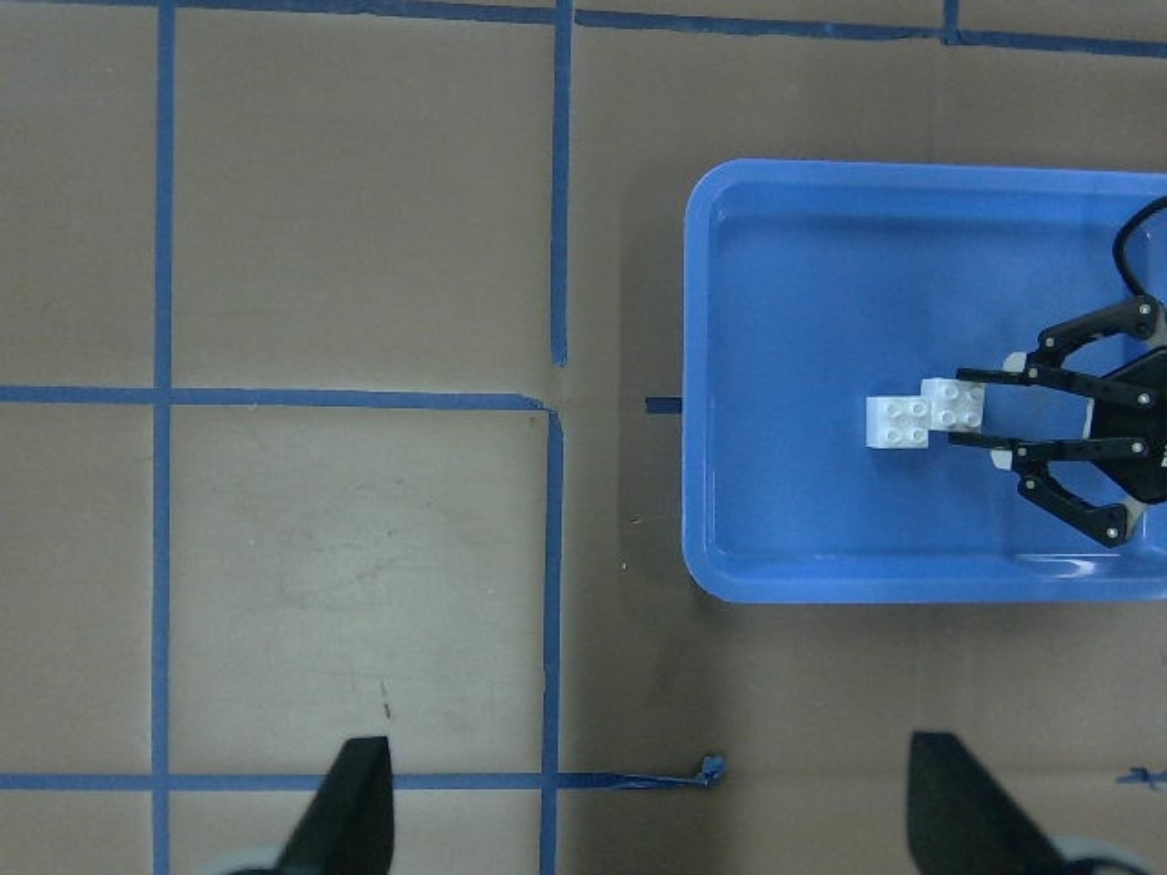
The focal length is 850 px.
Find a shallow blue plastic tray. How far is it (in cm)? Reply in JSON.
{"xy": [845, 283], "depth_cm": 53.8}
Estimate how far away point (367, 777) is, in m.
0.13
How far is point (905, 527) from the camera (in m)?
0.55
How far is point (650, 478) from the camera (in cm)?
53.5
